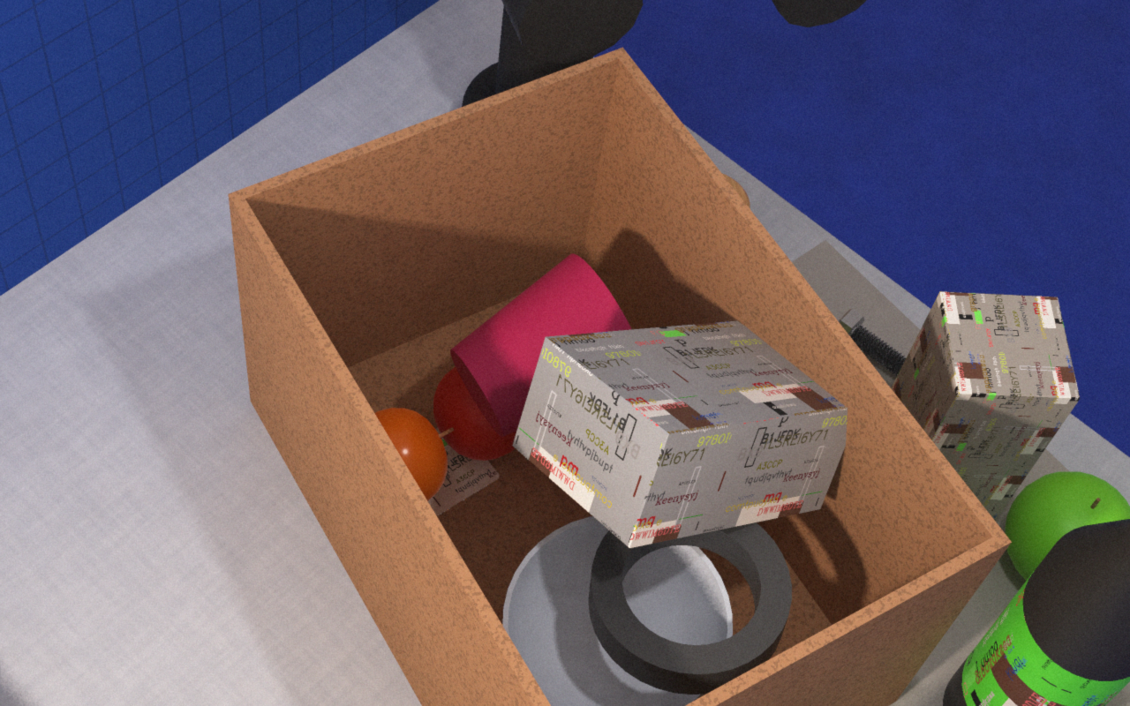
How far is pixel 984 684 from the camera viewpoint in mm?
959

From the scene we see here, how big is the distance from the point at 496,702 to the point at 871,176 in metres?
1.48

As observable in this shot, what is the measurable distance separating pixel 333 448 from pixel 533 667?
0.17 m

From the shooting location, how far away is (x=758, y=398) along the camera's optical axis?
901mm

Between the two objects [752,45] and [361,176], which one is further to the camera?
[752,45]

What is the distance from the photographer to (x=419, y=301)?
3.605 ft

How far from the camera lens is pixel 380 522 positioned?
2.957 ft

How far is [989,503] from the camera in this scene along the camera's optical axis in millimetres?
1037

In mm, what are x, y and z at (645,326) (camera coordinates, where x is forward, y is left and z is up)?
(1120, -55, 18)

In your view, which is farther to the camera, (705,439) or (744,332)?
(744,332)

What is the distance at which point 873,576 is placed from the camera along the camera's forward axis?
3.194 feet

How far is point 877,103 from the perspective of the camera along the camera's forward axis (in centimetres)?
225.3

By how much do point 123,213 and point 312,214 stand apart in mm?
270

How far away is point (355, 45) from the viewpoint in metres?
1.26

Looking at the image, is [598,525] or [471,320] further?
[471,320]

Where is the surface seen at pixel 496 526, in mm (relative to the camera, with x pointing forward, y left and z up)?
(1061, 44, -112)

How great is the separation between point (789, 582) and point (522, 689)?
0.19m
